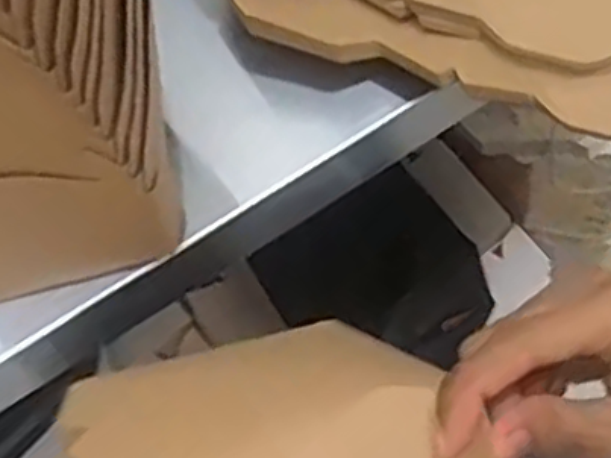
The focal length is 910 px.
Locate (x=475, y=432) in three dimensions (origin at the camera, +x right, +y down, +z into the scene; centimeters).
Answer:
(5.4, 6.4, 29.2)

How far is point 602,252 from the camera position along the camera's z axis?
88.6 cm

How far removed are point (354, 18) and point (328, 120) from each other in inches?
4.52

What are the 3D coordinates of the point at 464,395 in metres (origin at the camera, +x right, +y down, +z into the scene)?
(0.052, 0.053, 0.294)

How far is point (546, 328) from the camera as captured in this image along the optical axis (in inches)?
11.58

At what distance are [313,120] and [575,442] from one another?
307 millimetres

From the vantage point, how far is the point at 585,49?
0.442m

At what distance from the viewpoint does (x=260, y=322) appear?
829 mm

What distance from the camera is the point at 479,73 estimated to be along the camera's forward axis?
439mm

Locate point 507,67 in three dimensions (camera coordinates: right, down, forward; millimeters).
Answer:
(101, -80, 442)

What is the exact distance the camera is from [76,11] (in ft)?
0.938

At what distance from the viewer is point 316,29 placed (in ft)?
1.465

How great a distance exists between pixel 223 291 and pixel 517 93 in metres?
0.445

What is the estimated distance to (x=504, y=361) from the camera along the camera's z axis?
292mm

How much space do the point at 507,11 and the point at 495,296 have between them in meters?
0.407

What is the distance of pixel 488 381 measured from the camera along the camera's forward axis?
29.3 centimetres
